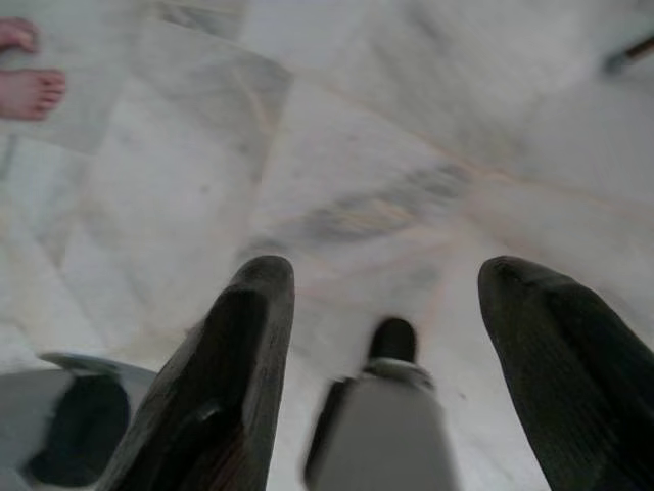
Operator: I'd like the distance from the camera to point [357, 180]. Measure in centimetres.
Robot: 64.3 centimetres
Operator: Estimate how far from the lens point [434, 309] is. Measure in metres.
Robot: 0.602 metres
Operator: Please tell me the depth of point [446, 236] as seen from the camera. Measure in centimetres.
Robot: 60.9 centimetres
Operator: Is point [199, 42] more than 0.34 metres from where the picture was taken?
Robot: Yes
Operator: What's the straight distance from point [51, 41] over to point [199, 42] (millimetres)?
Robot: 321 millimetres
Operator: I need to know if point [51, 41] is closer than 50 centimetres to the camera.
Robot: No
